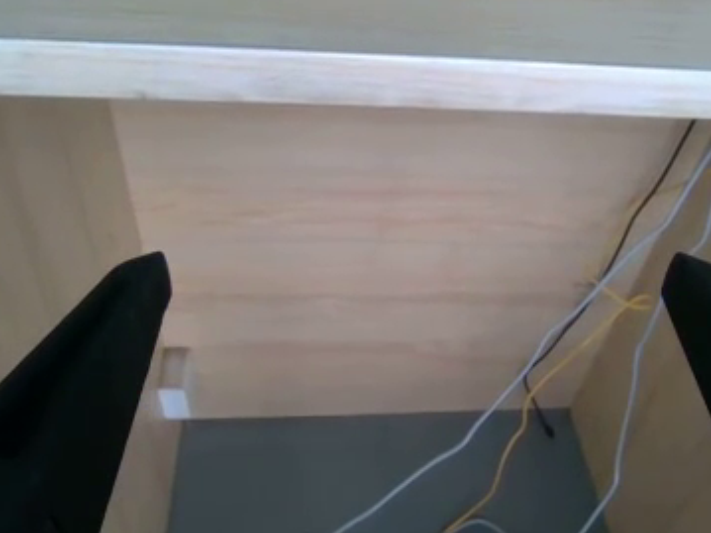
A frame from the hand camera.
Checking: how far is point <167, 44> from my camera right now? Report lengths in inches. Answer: 8.4in
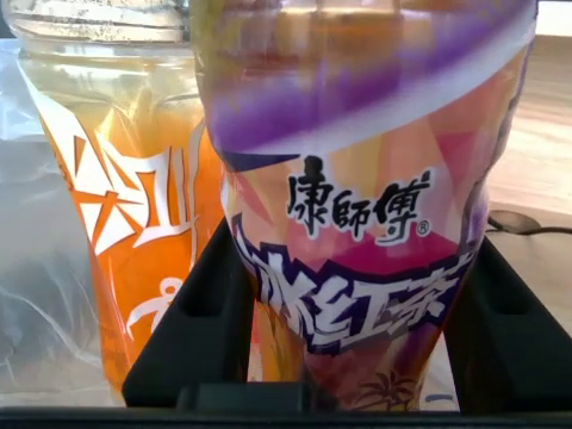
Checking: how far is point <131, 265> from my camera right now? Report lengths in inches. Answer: 4.5in
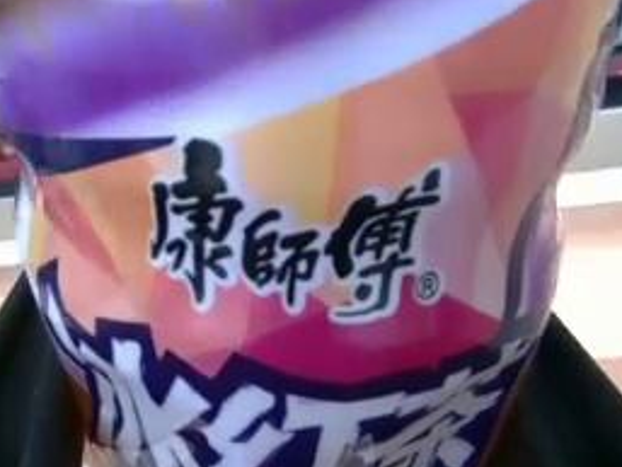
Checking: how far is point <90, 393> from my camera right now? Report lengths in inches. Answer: 3.2in
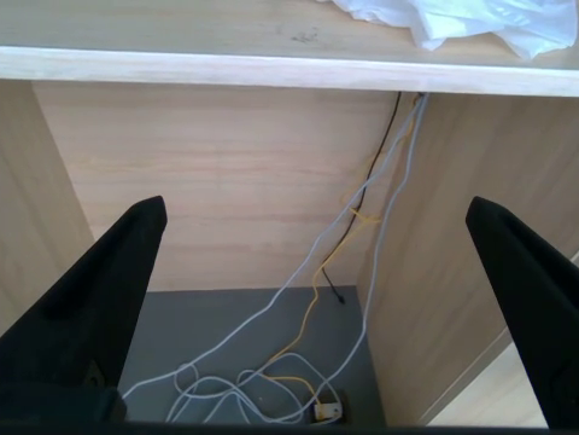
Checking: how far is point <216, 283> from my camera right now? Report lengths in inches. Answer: 47.8in
